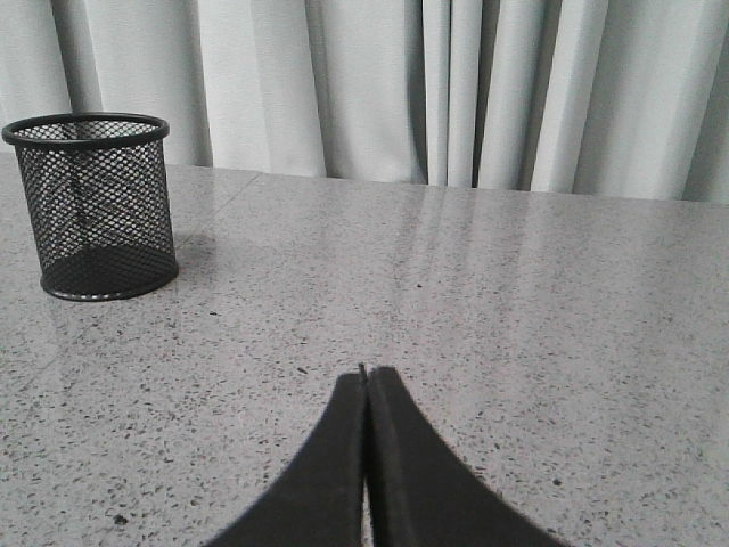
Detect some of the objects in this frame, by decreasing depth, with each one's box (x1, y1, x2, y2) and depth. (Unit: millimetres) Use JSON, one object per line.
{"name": "white curtain", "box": [0, 0, 729, 203], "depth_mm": 584}
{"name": "black mesh pen holder", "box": [2, 113, 178, 301], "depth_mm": 312}

